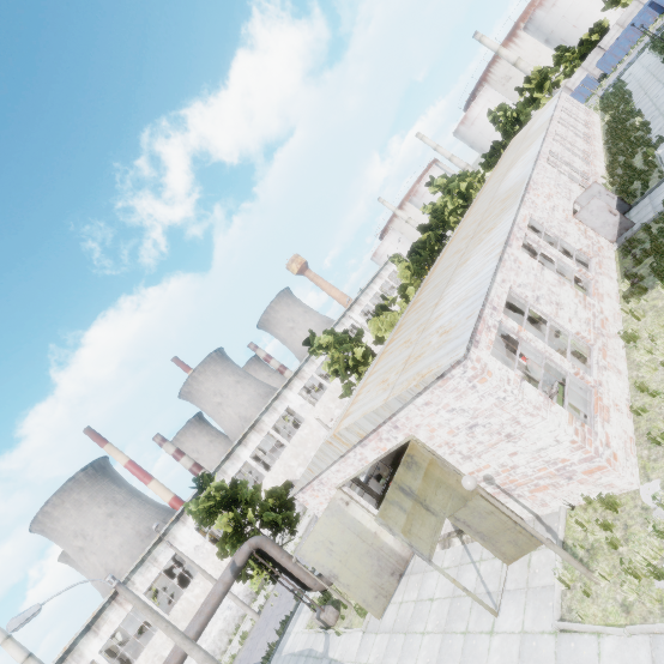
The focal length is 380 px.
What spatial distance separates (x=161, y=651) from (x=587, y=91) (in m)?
81.9

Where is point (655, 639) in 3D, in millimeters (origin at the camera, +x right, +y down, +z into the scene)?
(5571, 5311, 6864)

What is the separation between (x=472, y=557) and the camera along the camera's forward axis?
487 inches

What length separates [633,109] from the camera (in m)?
30.7

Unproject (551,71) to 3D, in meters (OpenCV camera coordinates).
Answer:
(36.52, -43.41, 64.65)

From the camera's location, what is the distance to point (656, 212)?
1688 centimetres

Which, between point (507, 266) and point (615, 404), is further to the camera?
point (507, 266)

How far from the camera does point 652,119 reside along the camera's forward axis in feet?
84.1

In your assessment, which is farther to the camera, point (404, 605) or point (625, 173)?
point (625, 173)

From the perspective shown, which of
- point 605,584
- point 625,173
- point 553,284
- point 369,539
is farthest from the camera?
point 625,173

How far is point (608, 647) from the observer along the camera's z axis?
291 inches

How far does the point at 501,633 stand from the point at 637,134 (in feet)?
102

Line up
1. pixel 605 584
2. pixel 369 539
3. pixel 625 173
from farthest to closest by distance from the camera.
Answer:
pixel 625 173 → pixel 369 539 → pixel 605 584

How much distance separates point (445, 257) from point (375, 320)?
44.6 feet

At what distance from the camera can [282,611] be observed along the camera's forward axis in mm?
25021

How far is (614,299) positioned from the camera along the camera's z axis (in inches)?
579

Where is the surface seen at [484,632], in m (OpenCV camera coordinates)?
(3.91, 7.71, 10.07)

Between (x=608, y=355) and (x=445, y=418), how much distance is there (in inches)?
227

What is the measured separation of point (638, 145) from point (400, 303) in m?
19.1

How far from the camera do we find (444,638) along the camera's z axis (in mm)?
11155

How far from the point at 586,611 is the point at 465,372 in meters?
5.38

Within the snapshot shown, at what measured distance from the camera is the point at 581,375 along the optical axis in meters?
10.8

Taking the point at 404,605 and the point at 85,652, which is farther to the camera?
the point at 85,652
